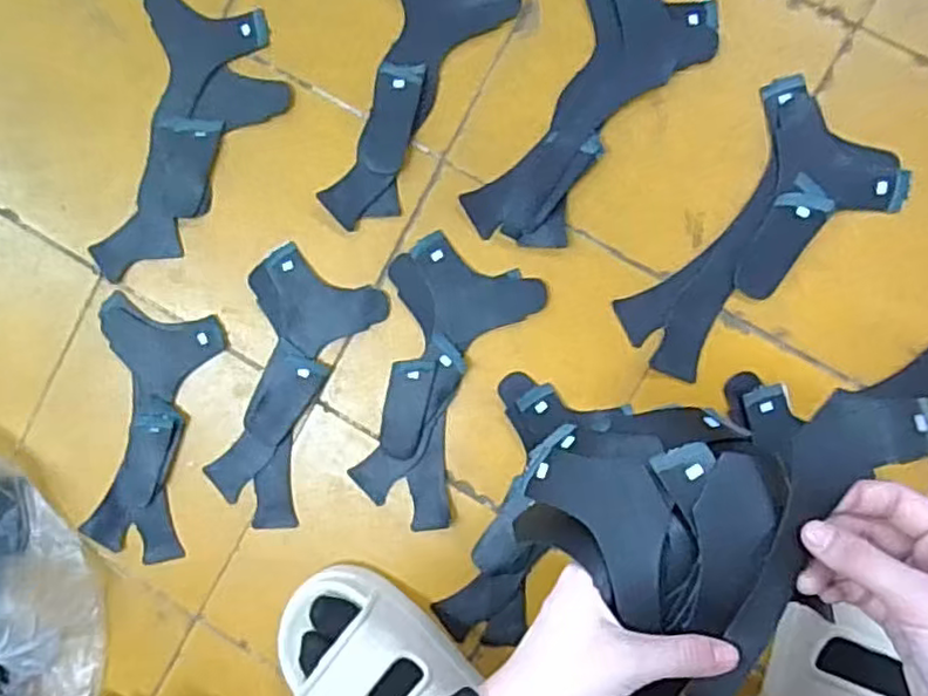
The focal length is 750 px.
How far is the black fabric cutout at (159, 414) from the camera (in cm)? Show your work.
Edge pixels: (198, 318), (147, 565)
Physical size: about 19.8 cm
Apparent size = sqrt((198 - 147)^2 + (565 - 318)^2) = 252 px
Distance = focal length * physical size / apparent size = 750 * 19.8 / 252 = 58.9 cm
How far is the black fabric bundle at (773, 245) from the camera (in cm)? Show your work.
Edge pixels: (848, 141), (653, 369)
Physical size: about 20.3 cm
Apparent size = sqrt((848 - 653)^2 + (369 - 141)^2) = 300 px
Distance = focal length * physical size / apparent size = 750 * 20.3 / 300 = 50.8 cm
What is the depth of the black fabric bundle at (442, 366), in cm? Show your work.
Edge pixels: (521, 275), (411, 527)
Physical size: about 20.3 cm
Apparent size = sqrt((521 - 411)^2 + (527 - 275)^2) = 275 px
Distance = focal length * physical size / apparent size = 750 * 20.3 / 275 = 55.4 cm
